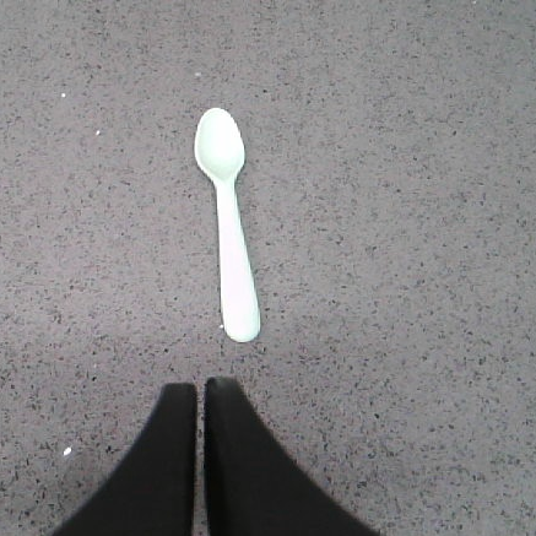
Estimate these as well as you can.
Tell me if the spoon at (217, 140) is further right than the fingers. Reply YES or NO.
YES
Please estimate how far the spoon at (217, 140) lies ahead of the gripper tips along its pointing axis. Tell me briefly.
The along-axis distance from the fingertips to the spoon at (217, 140) works out to 30.3 cm.
